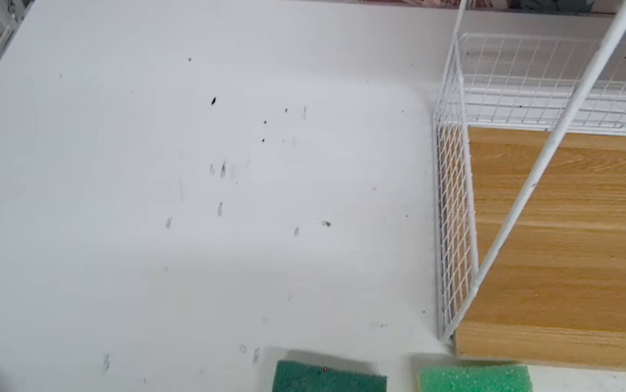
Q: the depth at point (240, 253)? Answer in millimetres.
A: 363 mm
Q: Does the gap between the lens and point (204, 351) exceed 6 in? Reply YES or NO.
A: YES
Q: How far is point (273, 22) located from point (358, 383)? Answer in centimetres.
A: 36.0 cm
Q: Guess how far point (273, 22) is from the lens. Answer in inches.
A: 20.3 in
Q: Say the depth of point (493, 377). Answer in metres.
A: 0.283 m
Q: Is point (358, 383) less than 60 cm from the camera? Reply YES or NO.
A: YES
